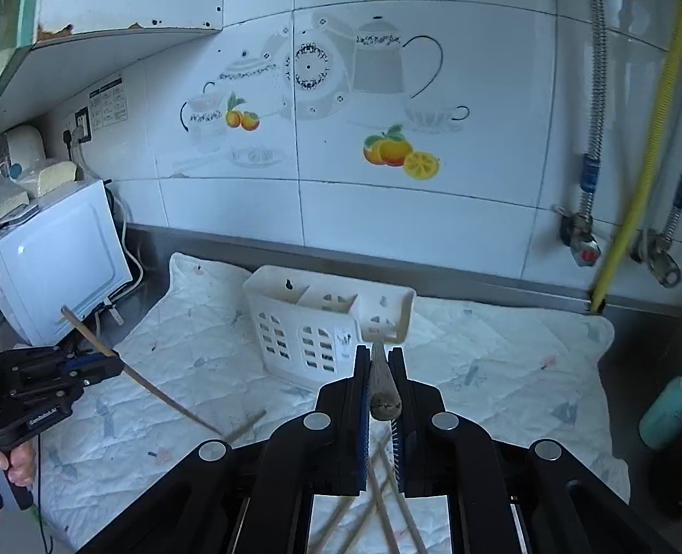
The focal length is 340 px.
quick check: the holder at (316, 327) or the point at (181, 319) closer to cam? Tell me briefly. The holder at (316, 327) is the nearer one.
distance from camera to the point at (434, 95)? Use centimetres. Tell me briefly. Close to 34.7 cm.
How much distance separates the camera from the point at (483, 384)? Use centimetres. Tell me briefly. Somewhere near 41.1 cm.
How far from the camera would you say the point at (485, 75) is? Use centimetres. Tell me briefly. About 31.0 cm from the camera.
Which would the camera see as farther away: the point at (527, 139) or the point at (235, 199)? Tell me briefly. Probably the point at (235, 199).
i need the depth for the point at (380, 464)
Use centimetres. Tell me briefly. The depth is 32.9 cm.
